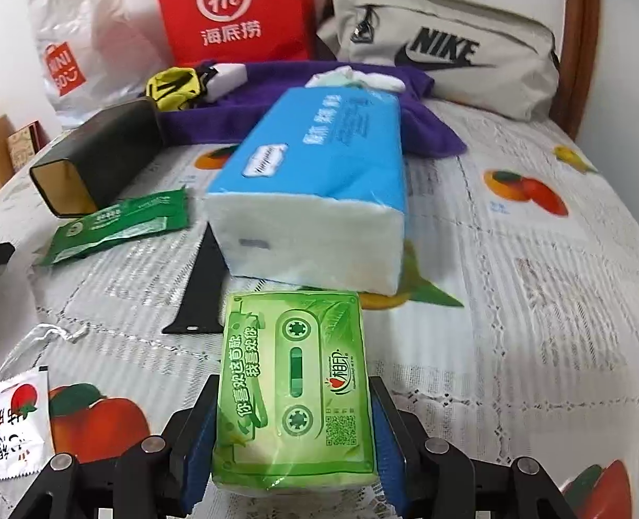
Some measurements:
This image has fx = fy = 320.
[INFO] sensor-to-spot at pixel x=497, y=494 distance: 5.6 cm
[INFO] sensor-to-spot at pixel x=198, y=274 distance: 17.1 cm
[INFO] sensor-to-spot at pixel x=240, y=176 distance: 13.7 cm
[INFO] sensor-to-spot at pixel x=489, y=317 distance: 14.7 cm
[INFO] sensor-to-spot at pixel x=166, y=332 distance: 14.5 cm
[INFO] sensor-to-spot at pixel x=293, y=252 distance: 14.9 cm
